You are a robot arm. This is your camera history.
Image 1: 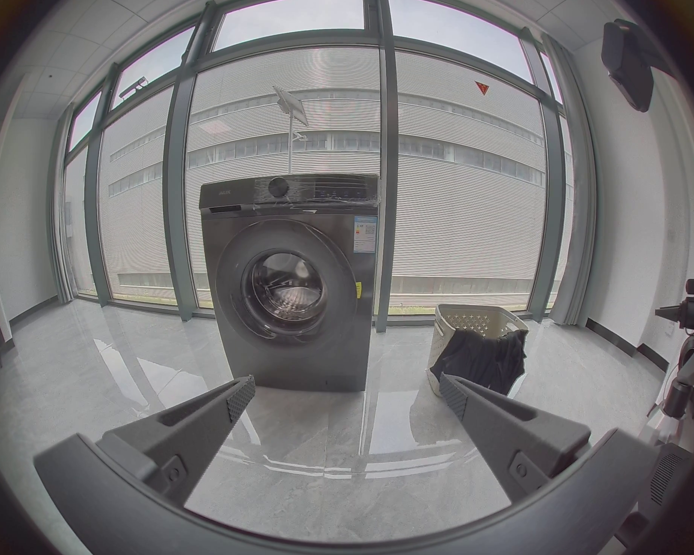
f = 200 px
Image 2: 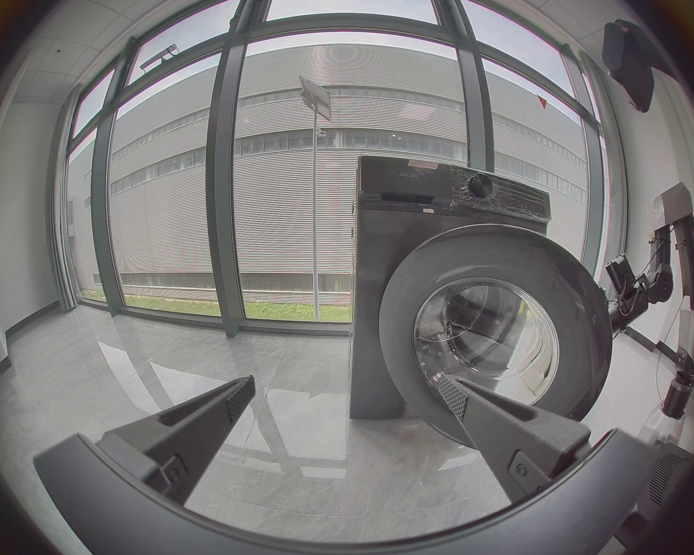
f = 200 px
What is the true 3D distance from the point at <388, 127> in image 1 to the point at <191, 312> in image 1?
approx. 74.5 inches
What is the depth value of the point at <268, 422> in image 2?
approx. 23.3 inches
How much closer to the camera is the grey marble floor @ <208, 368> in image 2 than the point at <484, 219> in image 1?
15.8 inches
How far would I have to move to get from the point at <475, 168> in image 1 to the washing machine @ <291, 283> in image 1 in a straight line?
approx. 55.6 inches
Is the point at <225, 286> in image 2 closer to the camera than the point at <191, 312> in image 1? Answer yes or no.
yes
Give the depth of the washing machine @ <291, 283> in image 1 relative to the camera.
approx. 26.1 inches
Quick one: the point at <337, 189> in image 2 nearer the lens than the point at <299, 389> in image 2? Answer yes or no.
no
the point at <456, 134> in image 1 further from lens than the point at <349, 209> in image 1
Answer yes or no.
yes
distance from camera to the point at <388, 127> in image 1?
approx. 36.2 inches
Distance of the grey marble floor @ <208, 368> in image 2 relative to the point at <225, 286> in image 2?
approx. 18.8 inches
